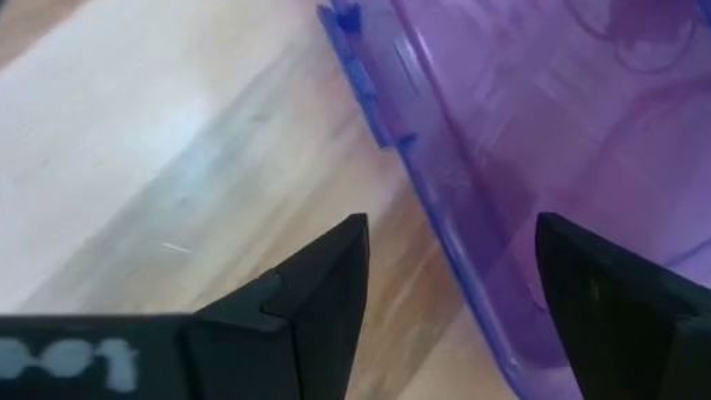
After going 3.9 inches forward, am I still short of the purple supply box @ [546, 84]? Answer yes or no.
No.

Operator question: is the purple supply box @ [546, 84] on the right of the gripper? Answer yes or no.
Yes.

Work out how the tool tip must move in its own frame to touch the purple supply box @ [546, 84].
1.2 inches right, 1.1 inches up and 1.8 inches forward.

